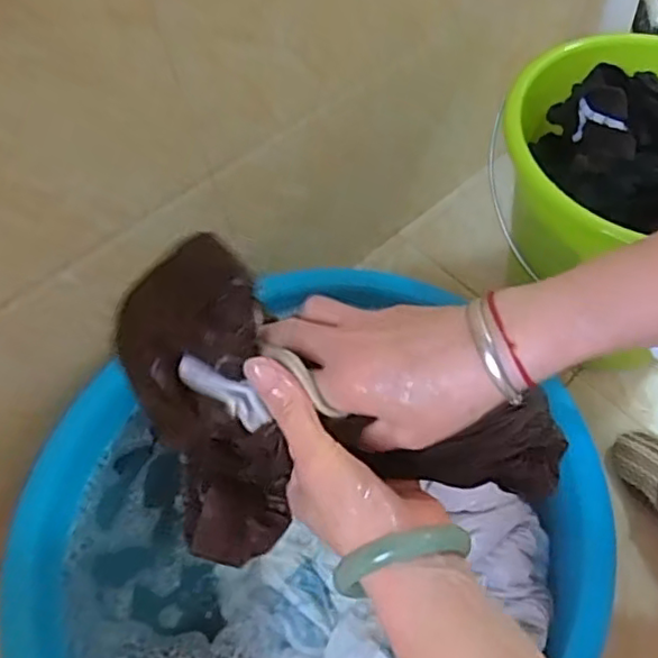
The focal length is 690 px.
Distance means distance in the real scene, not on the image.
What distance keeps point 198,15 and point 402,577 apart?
44.6 centimetres

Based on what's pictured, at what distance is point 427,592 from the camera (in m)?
0.302

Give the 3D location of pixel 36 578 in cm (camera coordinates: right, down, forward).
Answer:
(-23.0, 20.3, 64.2)

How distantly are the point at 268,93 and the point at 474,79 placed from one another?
1.013ft

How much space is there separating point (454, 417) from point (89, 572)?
0.431 metres

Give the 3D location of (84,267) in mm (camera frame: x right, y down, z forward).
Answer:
(-200, -56, 640)

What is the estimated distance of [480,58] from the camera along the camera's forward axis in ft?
2.640

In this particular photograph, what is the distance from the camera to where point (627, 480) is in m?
0.744

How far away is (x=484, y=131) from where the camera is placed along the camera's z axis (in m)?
0.889

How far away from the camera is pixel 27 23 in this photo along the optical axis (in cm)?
47.0

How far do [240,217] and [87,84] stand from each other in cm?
22.5

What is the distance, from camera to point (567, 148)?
28.38 inches

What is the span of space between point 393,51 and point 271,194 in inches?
7.99

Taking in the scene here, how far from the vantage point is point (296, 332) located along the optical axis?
40.0cm

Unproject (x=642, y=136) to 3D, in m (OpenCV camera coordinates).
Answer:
(0.348, -0.212, 0.694)

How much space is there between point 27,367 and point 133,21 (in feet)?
1.029

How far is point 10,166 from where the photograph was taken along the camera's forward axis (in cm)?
52.7

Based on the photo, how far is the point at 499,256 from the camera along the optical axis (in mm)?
949
